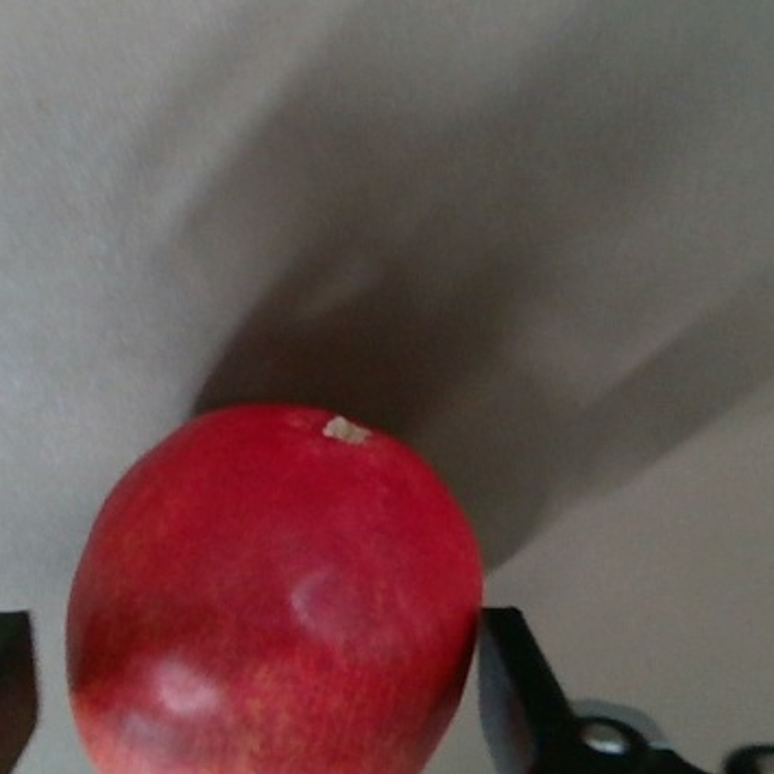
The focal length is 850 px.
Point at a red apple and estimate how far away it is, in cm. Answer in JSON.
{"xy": [275, 596], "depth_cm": 12.2}
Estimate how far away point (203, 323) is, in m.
0.169
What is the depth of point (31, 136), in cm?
15.6
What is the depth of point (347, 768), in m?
0.124
